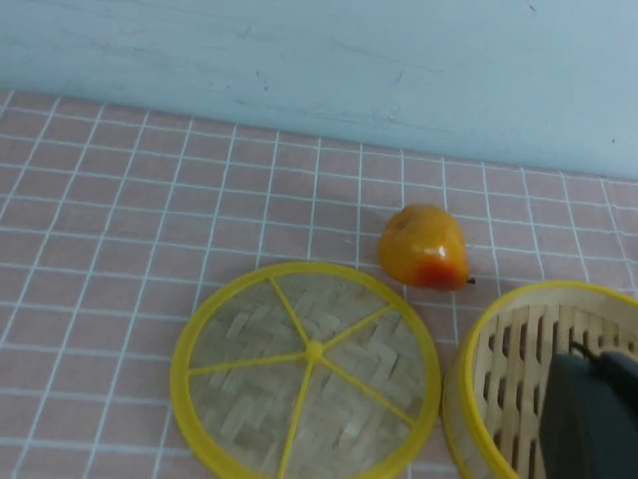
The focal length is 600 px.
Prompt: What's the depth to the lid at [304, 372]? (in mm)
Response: The lid at [304, 372] sits about 479 mm away.

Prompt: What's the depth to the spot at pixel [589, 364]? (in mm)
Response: Roughly 106 mm.

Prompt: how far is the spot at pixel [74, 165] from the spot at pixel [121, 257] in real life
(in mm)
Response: ~125 mm

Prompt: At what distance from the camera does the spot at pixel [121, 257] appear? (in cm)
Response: Around 55.6 cm.

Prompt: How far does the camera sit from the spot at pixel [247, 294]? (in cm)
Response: 52.0 cm.

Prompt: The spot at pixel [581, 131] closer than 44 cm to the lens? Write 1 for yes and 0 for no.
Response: 0

